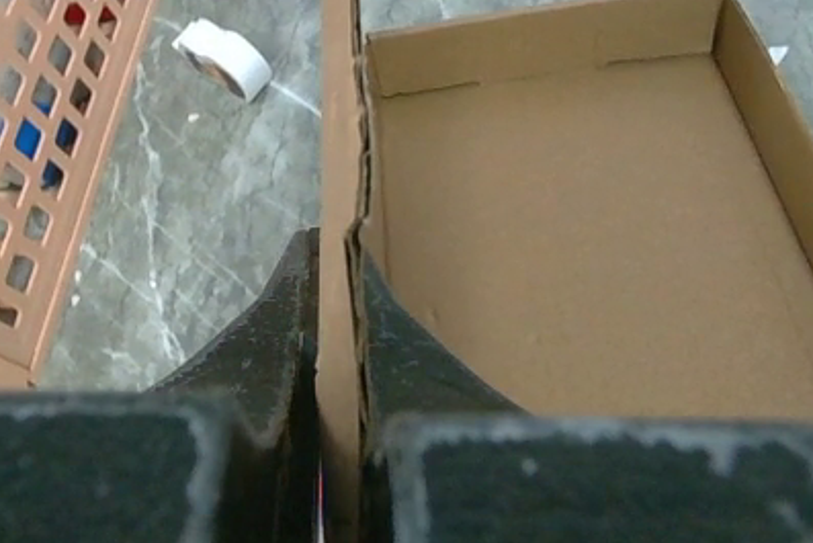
Is the small white roll narrow enough for a 1 centimetre grip? Answer yes or no.
=> no
Which way in the image, up or down, should the robot move the box at (586,185) to put it at the small white roll?
=> up
Across the image, toward the box at (586,185), which way does the small white roll need to go? Left or right?
=> right
